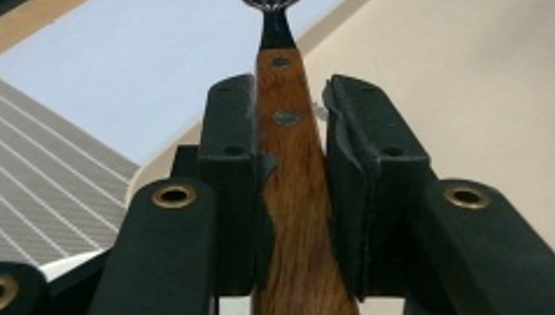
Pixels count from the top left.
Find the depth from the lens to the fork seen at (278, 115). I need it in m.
0.121 m.
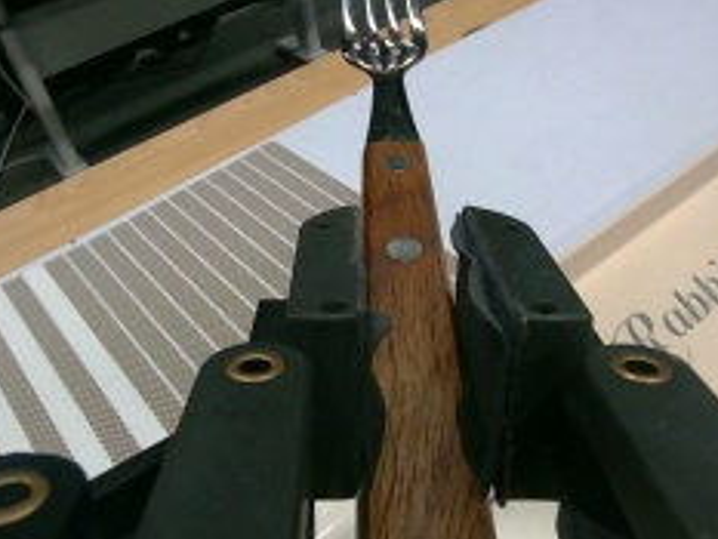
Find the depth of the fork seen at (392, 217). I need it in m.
0.135 m.
